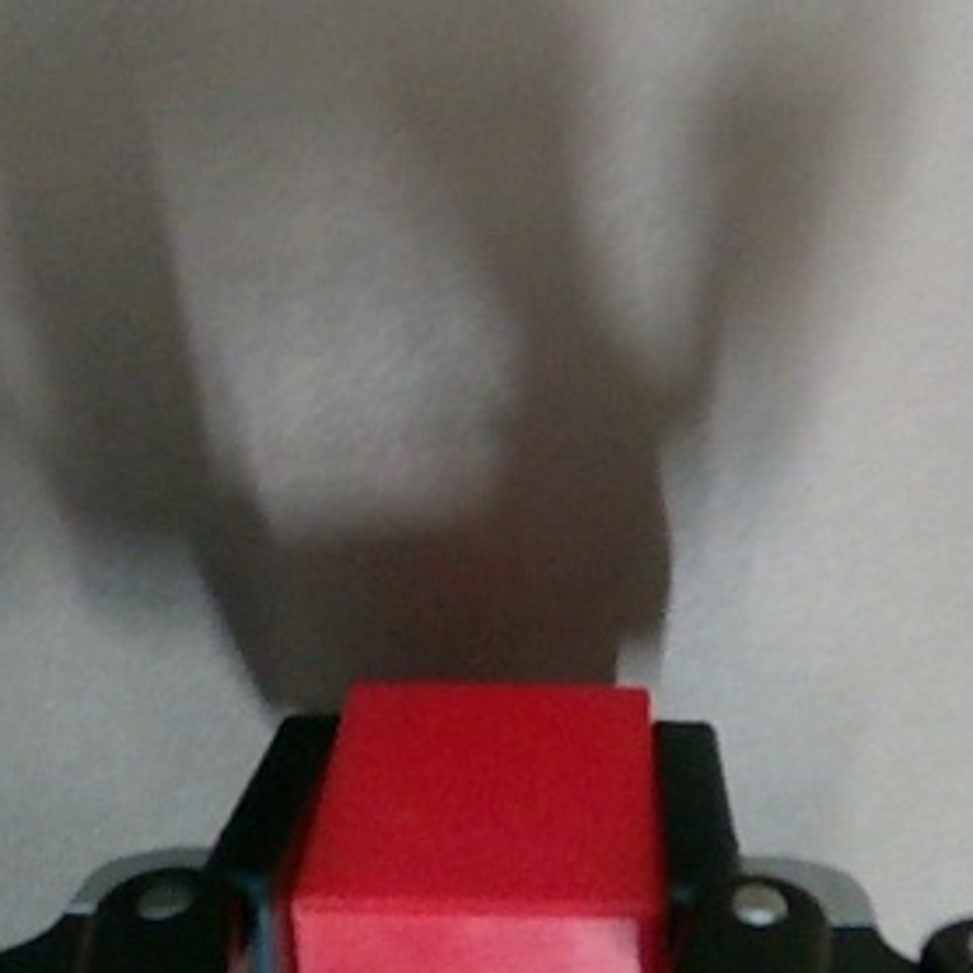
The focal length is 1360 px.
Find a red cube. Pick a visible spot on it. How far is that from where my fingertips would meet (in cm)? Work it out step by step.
Where the fingertips would meet: at (496, 856), depth: about 16.4 cm
Red cube: at (481, 873), depth: about 12.6 cm
Forward = object depth - fingertip depth = 12.6 - 16.4 = -3.8 cm
Right of the fingertips: about 0.1 cm
Down from the fingertips: about -1.3 cm
Total distance = sqrt(forward^2 + right^2 + down^2) = sqrt((-3.8)^2 + 0.1^2 + (-1.3)^2) = 4.0 cm
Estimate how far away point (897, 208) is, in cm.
14.4
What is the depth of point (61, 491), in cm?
14.8
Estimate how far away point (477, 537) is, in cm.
15.8
